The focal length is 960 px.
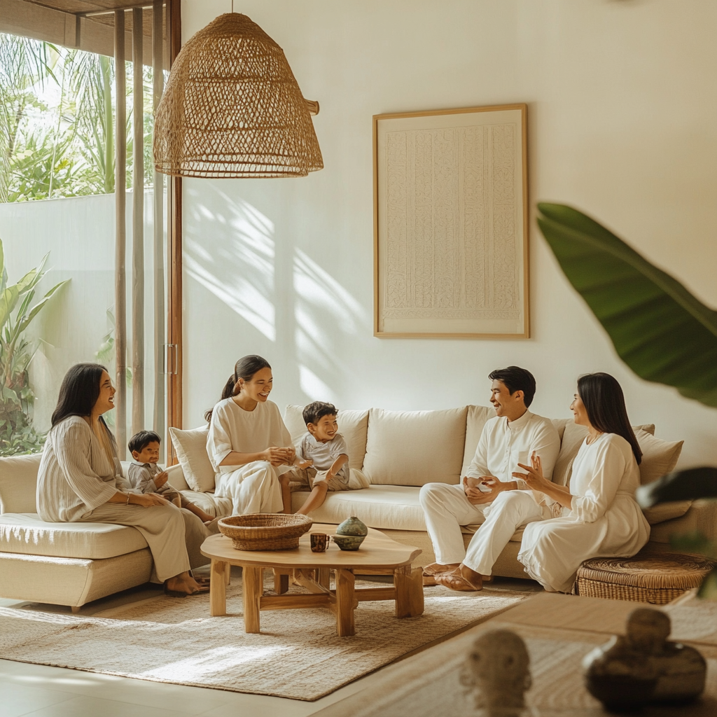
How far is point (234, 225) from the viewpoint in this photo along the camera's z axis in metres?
6.31

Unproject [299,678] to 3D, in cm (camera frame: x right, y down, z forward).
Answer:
(-21, 114, 342)

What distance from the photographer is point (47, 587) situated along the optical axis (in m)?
4.43

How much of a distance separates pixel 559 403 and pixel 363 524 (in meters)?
1.78

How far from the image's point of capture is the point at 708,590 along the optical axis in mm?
1066

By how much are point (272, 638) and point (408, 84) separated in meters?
3.42

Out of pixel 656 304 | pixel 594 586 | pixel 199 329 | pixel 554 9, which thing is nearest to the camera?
pixel 656 304

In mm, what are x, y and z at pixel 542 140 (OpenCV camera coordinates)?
(1045, -1241, 5449)

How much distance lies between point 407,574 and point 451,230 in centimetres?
232

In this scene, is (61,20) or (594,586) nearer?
(594,586)

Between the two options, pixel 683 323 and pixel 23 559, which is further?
pixel 23 559

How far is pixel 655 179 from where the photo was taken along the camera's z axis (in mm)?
5184

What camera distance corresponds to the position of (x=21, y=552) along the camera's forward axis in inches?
177

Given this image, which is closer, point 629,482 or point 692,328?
point 692,328

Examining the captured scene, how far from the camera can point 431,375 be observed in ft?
18.9

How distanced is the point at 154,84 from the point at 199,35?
9.02 feet

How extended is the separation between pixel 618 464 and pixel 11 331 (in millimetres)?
3439

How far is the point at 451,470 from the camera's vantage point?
5.32 metres

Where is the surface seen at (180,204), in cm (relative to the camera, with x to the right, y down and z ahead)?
(-120, -104, 644)

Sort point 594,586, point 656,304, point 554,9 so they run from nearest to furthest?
point 656,304
point 594,586
point 554,9

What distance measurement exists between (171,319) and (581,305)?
2.71m

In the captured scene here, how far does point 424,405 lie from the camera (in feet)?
18.9

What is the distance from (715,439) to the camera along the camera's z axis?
496cm
